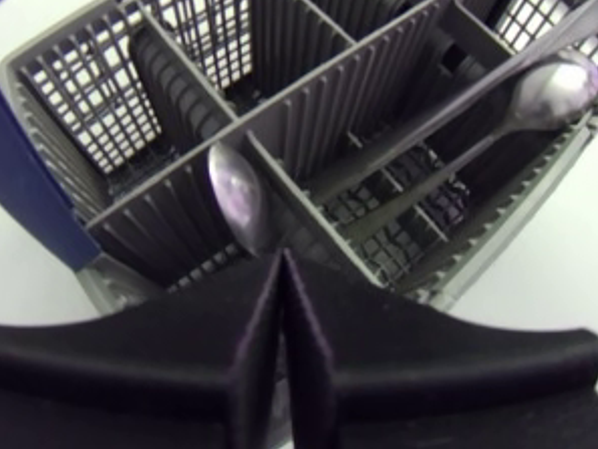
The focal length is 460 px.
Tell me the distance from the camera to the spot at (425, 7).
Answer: approximately 14 cm
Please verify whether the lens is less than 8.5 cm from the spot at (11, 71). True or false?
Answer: false
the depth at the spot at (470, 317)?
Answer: approximately 23 cm
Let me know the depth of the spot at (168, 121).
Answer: approximately 17 cm
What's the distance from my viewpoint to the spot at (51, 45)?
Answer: approximately 13 cm
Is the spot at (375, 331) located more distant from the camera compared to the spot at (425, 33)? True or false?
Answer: false
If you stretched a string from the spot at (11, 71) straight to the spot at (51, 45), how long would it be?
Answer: approximately 2 cm
